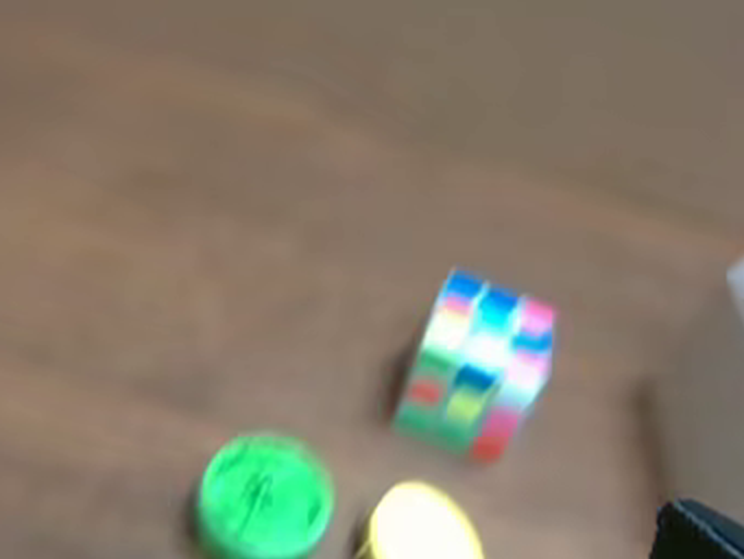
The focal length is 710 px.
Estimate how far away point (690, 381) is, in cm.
36.8
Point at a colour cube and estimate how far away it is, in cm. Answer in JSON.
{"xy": [478, 372], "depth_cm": 31.7}
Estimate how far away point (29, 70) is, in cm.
54.7
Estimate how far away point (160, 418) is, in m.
0.32
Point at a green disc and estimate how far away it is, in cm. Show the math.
Position in the image: (267, 485)
Edge pixels: (197, 506), (330, 506)
Apparent span = 330 - 197 = 133 px
True span ≈ 5.2 cm
Distance = focal length × true span / apparent span = 710 × 5.2 / 133 = 27.8 cm
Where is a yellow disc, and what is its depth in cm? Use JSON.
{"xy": [422, 555], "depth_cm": 27.9}
